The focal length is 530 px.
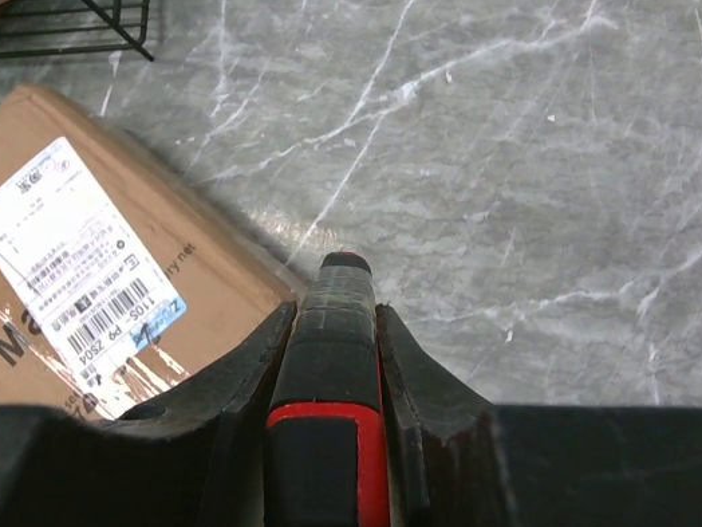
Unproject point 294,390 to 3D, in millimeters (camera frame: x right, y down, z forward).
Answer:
(-9, 21, 88)

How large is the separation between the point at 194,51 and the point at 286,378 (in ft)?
1.239

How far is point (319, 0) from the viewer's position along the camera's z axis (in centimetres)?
39.1

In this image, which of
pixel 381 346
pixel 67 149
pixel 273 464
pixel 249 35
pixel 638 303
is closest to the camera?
pixel 273 464

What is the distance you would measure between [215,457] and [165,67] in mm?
405

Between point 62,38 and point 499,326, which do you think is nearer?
point 499,326

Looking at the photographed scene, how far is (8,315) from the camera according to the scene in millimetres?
297

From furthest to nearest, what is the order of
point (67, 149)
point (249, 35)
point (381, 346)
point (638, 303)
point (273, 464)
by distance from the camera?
point (249, 35), point (638, 303), point (67, 149), point (381, 346), point (273, 464)

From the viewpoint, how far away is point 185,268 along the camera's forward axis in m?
0.284

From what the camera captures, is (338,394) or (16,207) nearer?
(338,394)

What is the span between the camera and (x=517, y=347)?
35.3cm

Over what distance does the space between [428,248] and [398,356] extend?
0.877 feet

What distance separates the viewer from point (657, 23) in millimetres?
354

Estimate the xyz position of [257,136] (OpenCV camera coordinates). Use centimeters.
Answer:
(-6.9, -9.5, 39.0)

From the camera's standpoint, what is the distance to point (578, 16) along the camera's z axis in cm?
36.2

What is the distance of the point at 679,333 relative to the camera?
1.113 feet

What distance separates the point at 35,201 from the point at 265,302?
0.150 metres

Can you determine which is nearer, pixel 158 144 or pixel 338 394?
pixel 338 394

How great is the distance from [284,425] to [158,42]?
40.8 centimetres

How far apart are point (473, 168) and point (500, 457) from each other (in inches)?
13.72

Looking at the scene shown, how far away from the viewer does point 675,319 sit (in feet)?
1.116

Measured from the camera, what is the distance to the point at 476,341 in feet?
1.173

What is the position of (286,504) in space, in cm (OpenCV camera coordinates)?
(-0.9, 3.3, 7.2)
